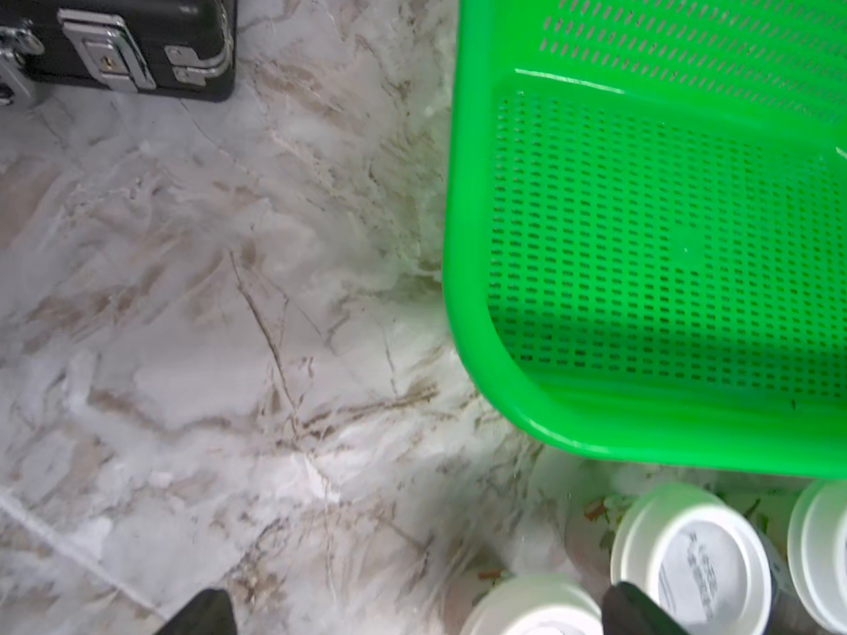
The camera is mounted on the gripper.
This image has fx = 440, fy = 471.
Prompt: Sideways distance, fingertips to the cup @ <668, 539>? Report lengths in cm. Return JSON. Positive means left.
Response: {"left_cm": -10.6}

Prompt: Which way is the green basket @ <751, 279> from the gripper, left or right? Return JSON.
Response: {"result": "right"}

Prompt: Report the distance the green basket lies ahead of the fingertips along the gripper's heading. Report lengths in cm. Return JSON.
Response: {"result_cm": 22.9}

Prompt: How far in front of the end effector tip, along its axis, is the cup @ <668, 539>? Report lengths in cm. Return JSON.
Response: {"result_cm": 7.1}

